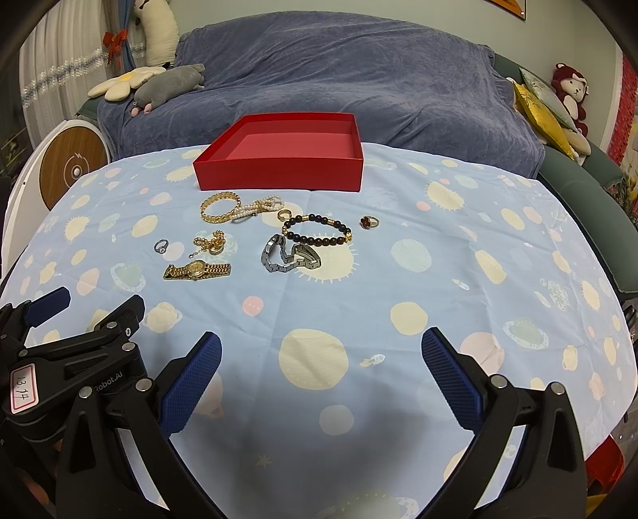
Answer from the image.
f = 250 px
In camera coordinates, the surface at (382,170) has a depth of 36.9 cm.
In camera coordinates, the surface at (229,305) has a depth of 20.8 cm.
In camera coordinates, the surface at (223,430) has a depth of 13.4 cm.
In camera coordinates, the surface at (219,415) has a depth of 14.2 cm.
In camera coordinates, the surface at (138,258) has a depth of 24.0 cm.
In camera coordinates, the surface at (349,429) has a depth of 14.0 cm.
